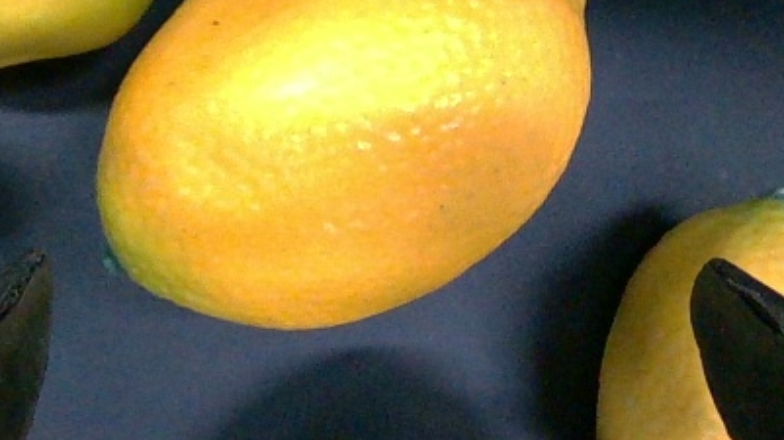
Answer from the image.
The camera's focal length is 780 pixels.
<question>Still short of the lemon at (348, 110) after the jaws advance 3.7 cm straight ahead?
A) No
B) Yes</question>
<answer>A</answer>
